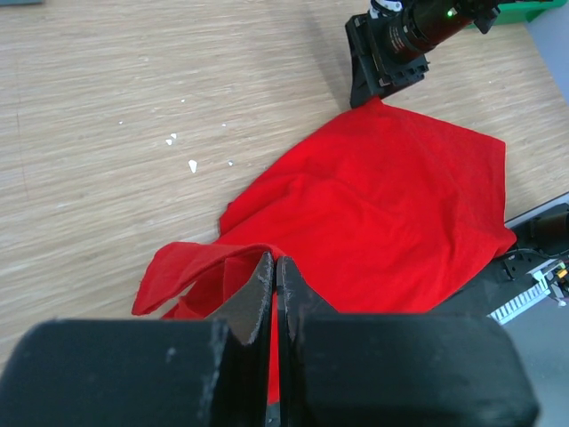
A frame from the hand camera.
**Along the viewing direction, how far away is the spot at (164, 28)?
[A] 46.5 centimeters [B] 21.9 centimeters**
[A] 46.5 centimeters

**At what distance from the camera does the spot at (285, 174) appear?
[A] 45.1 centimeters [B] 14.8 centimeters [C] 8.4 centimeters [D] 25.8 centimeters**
[A] 45.1 centimeters

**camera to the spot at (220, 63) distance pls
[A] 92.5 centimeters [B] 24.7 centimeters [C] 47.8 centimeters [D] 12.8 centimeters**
[C] 47.8 centimeters

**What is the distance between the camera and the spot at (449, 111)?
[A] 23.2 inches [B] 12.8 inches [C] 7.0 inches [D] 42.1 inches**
[A] 23.2 inches

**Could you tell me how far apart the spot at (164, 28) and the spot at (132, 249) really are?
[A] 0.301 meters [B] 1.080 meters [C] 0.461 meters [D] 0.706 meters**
[A] 0.301 meters

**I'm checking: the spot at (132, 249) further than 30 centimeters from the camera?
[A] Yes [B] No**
[A] Yes

